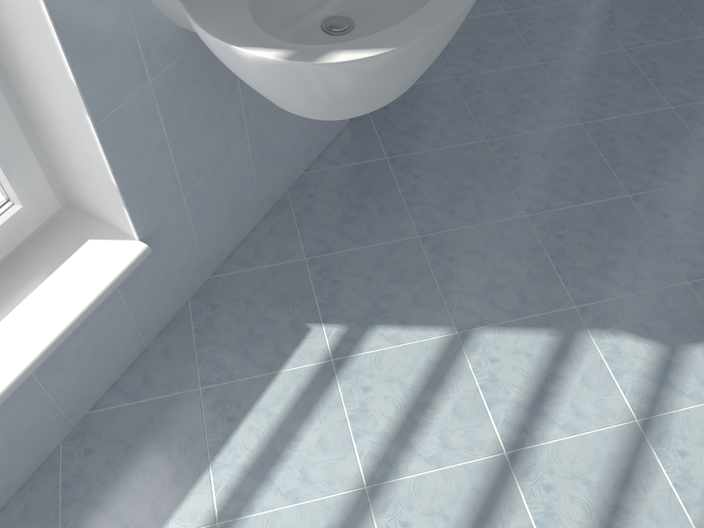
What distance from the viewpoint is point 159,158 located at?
1455mm

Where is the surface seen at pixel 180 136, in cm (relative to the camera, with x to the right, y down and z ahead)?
(-38, -28, 149)

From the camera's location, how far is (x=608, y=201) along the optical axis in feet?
6.68

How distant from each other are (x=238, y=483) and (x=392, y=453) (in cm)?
35

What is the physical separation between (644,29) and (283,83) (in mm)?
1956

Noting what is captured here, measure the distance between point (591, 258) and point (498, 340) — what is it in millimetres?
397

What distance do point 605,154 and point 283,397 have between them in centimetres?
129

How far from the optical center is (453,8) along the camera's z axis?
1168 millimetres

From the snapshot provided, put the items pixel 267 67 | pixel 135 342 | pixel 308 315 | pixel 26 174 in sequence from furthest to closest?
pixel 308 315
pixel 135 342
pixel 26 174
pixel 267 67

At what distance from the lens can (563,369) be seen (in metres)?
1.69

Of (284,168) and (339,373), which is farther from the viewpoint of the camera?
(284,168)

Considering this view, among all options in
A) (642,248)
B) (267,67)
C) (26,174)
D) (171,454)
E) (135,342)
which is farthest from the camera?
(642,248)

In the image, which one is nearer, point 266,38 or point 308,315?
point 266,38

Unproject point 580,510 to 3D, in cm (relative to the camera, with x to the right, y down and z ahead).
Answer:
(50, 54, 148)

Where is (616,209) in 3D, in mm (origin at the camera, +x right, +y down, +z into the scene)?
(784, -161, 2015)

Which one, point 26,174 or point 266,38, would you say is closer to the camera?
point 266,38

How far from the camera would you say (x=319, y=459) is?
61.1 inches

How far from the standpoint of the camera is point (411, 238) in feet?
6.40

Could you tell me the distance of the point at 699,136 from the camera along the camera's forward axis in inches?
86.9

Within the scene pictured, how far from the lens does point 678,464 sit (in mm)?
1547

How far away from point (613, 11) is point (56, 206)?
2.19 meters

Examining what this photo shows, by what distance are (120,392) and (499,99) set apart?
1.54m

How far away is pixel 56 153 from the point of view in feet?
4.66
